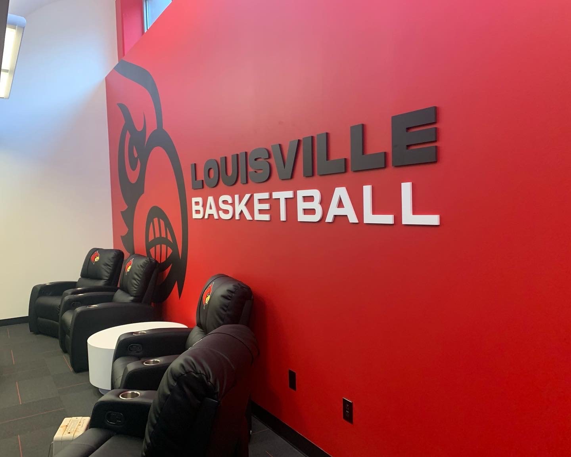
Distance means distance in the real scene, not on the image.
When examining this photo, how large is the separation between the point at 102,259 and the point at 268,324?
3.19 m

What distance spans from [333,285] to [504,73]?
4.14ft

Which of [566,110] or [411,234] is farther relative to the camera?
[411,234]

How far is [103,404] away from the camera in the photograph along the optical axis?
6.48ft

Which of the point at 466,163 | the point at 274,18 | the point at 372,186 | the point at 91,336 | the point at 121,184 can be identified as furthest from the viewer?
the point at 121,184

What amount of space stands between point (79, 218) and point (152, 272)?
2394mm

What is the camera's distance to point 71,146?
232 inches

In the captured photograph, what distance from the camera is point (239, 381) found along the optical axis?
156cm

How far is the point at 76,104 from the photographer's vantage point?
589 cm

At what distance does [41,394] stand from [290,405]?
2164 millimetres

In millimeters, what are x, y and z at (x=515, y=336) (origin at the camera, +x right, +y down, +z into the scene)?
(814, 383, 1450)

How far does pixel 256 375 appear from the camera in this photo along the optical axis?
291 centimetres

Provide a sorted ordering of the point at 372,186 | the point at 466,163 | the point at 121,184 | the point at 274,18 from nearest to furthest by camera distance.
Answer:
the point at 466,163, the point at 372,186, the point at 274,18, the point at 121,184

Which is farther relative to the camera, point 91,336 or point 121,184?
point 121,184

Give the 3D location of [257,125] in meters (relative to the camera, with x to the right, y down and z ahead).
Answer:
(-0.19, -0.69, 2.74)

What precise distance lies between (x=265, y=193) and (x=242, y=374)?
137 cm

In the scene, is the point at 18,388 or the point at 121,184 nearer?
the point at 18,388

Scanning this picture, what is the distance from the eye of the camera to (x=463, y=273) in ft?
5.27

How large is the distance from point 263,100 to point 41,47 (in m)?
4.66

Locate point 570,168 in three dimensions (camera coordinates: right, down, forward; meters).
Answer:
(0.90, -0.19, 1.29)

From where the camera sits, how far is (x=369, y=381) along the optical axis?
80.2 inches

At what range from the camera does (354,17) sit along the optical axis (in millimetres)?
2002

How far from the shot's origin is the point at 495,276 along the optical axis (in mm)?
1497
